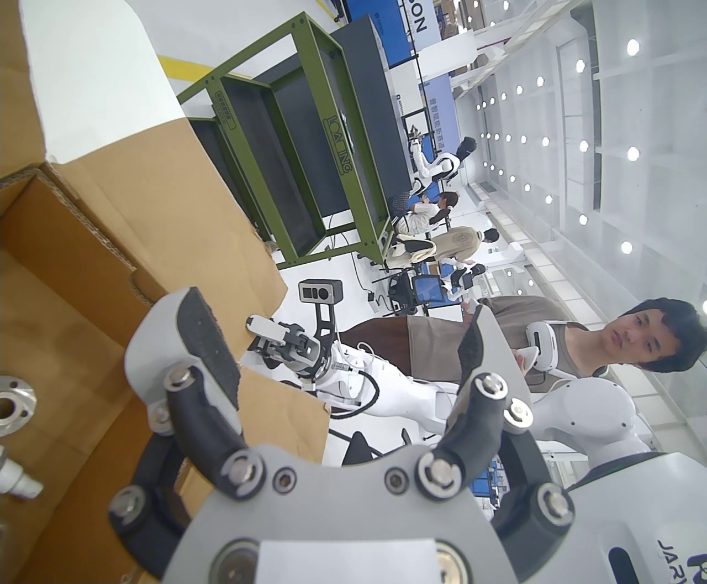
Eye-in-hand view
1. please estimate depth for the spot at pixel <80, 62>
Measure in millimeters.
310 mm
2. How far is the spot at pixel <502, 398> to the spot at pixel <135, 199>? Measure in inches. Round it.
10 in
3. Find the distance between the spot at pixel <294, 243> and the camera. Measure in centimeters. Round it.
105 cm
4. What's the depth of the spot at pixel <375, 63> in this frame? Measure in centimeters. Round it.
101 cm
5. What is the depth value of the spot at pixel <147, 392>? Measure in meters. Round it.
0.08 m
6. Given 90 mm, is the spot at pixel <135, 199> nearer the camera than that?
no
